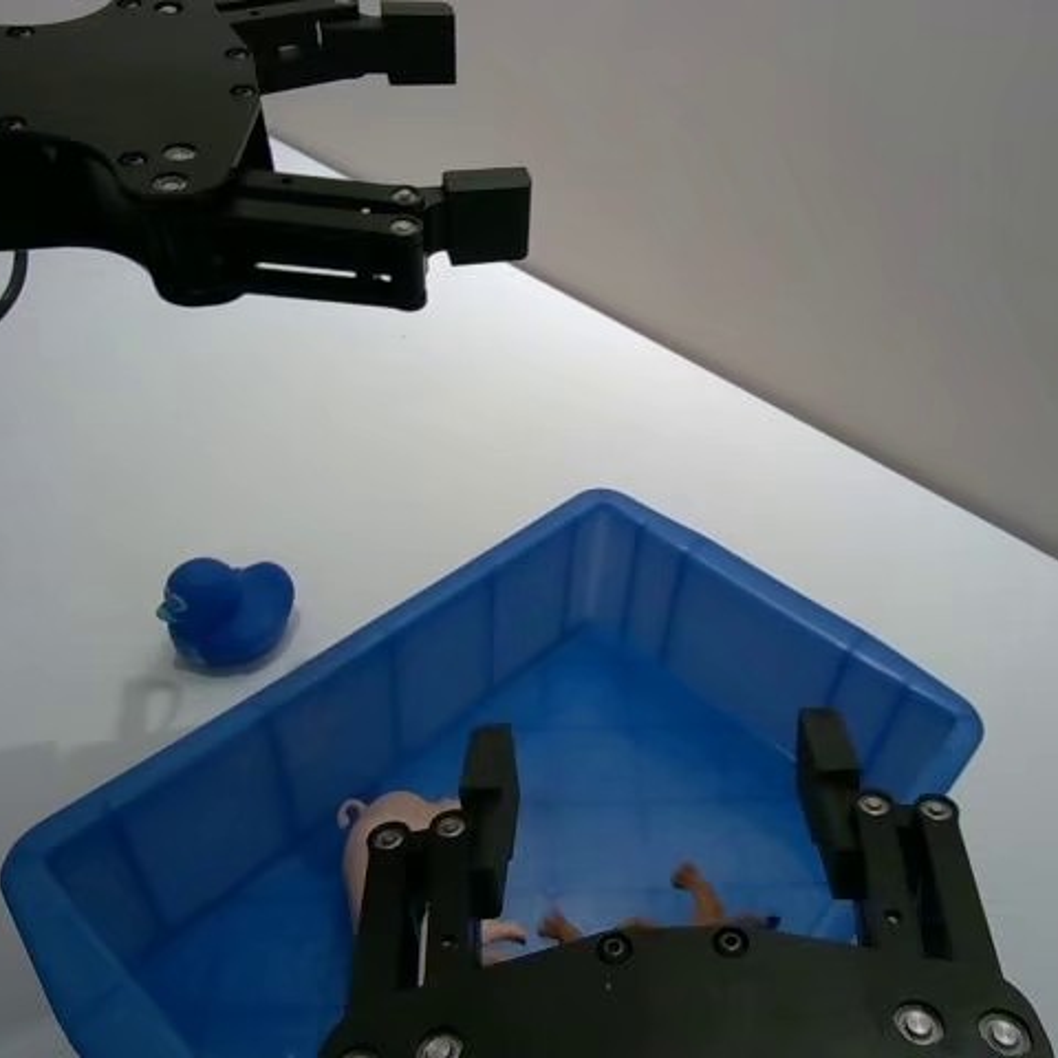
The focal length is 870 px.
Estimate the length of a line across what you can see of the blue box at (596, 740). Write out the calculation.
Physical span ≈ 28.1 cm
Opposite edges: (3, 870), (921, 670)
Span in pixels = √((921 − 3)² + (870 − 670)²) = 940 px
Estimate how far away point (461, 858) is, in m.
0.14
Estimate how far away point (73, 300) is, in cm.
56.3
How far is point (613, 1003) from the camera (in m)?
0.10
